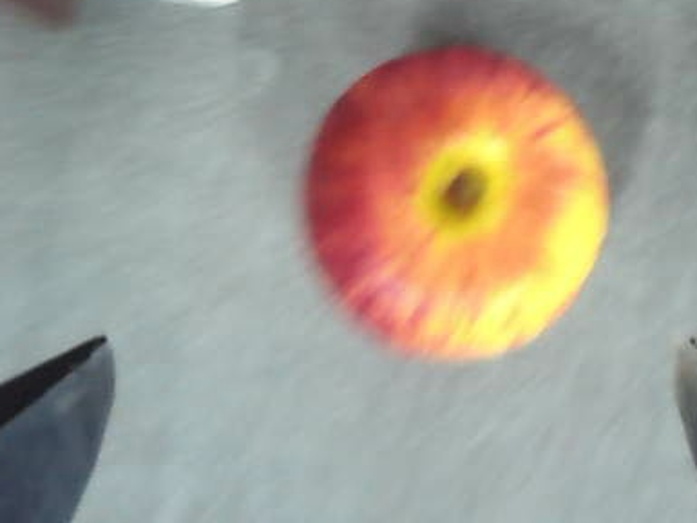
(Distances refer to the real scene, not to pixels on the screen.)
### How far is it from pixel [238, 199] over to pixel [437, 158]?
0.09 m.

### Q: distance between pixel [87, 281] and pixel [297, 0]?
0.11 m.

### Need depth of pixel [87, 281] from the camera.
0.26 m.

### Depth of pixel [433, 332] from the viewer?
0.19 m.

